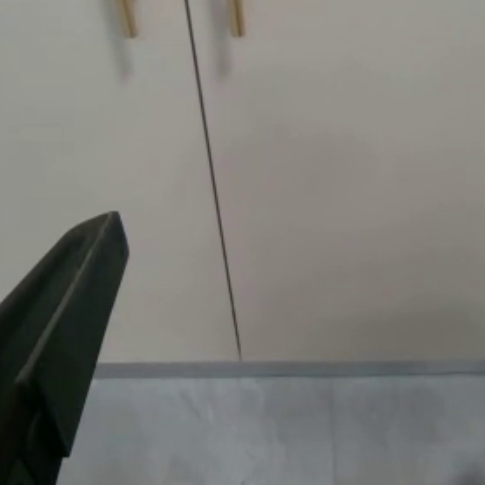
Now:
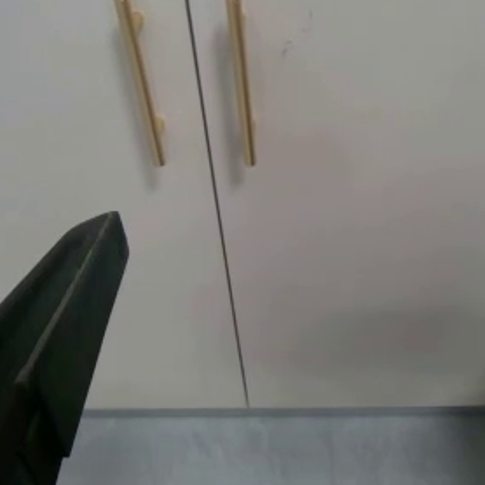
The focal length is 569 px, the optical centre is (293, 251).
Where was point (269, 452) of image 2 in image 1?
[265, 414]
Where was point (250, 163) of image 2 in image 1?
[238, 34]
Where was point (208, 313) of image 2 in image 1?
[193, 243]
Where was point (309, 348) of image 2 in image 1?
[308, 287]
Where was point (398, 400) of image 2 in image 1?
[407, 352]
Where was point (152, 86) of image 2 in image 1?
out of view
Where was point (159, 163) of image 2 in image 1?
[130, 34]
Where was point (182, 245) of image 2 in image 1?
[161, 154]
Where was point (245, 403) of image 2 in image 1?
[237, 357]
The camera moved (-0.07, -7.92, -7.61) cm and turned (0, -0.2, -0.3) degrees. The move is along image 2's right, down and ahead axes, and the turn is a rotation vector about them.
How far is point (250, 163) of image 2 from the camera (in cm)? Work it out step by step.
Match in image 1: (238, 34)
Lens distortion: small
With the camera's turn undone = (238, 34) rotated by (0, 0.2, 0.3) degrees = (241, 34)
Disparity in y = 34 − 163 = -129 px
Pixels from centre = 34 − 251 = -217 px
Depth = (focal length × move down − pixels from centre × move ahead) ÷ disparity = (569 × (-7.92) − (-217) × (-7.61)) ÷ (-129) = (-4506.48 − 1651.37) ÷ (-129) = -6157.85 ÷ (-129) = 47.7 cm
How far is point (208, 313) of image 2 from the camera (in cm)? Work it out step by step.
Match in image 1: (193, 243)
Lens distortion: small
With the camera's turn undone = (193, 243) rotated by (0, 0.2, 0.3) degrees = (195, 242)
Disparity in y = 242 − 313 = -71 px
Pixels from centre = 242 − 251 = -9 px
Depth = (focal length × move down − pixels from centre × move ahead) ÷ disparity = (569 × (-7.92) − (-9) × (-7.61)) ÷ (-71) = (-4506.48 − 68.49) ÷ (-71) = -4574.97 ÷ (-71) = 64.4 cm
